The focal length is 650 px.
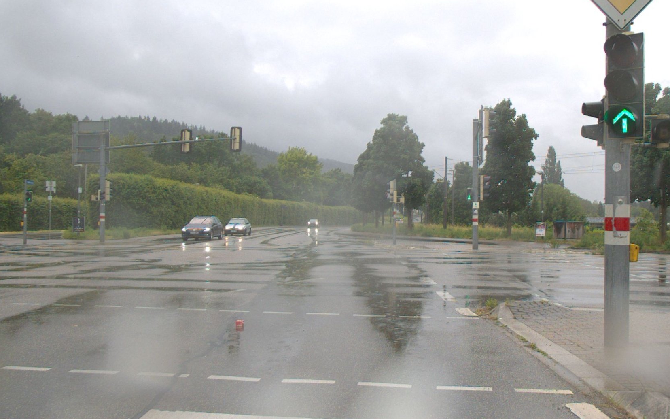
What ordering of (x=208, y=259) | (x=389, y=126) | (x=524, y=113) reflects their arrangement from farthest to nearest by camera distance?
(x=389, y=126) > (x=524, y=113) > (x=208, y=259)

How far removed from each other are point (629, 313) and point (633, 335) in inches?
107

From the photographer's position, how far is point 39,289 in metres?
13.1

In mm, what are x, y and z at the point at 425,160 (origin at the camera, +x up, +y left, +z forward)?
(3870, -7618, 54657)

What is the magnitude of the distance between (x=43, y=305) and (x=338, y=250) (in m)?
17.5

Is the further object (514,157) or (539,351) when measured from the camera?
(514,157)

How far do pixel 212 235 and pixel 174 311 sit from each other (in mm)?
31342

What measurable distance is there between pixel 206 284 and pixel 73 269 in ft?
19.2

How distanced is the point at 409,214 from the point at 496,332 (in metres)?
46.9

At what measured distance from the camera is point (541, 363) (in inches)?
261

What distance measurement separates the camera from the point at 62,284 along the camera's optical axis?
14.4 metres

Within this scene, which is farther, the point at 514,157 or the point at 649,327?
the point at 514,157

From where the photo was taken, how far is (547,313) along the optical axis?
974 cm

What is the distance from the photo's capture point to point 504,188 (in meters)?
45.1

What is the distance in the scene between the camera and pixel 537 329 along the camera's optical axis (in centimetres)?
859

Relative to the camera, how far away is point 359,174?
63779mm

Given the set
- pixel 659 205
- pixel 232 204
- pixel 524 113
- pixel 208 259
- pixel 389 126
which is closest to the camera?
pixel 208 259

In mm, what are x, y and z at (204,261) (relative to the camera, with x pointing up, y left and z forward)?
(-1560, 4079, 20639)

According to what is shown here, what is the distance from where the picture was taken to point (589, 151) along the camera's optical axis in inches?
305

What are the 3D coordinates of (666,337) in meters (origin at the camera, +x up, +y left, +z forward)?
(-1.42, -3.87, 7.51)

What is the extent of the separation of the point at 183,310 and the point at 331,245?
23107mm

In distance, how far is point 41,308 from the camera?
10.4 meters

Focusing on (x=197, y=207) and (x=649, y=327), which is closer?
(x=649, y=327)
